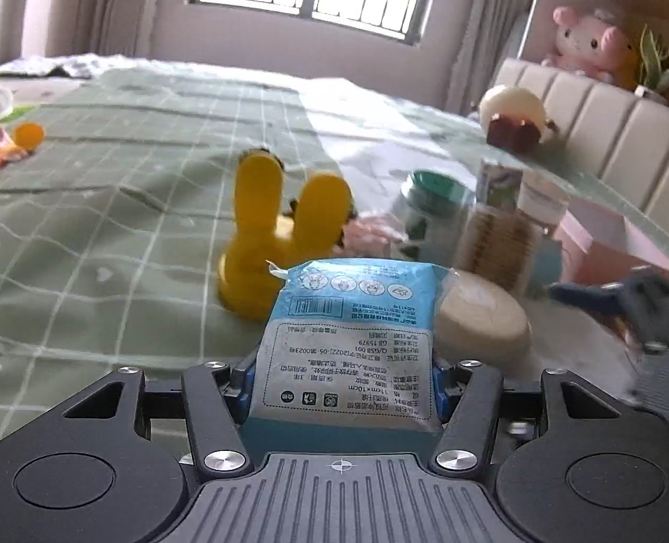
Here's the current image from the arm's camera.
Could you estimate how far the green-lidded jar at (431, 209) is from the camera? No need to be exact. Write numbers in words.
Three hundred thirty-two millimetres

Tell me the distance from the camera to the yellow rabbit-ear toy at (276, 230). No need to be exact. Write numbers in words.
Two hundred fifty-nine millimetres

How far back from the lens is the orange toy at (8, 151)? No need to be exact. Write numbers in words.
Three hundred thirty-two millimetres

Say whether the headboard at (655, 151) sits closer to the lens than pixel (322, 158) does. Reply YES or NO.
NO

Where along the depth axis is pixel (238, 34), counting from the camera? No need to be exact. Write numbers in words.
One thousand eight hundred fifty-three millimetres

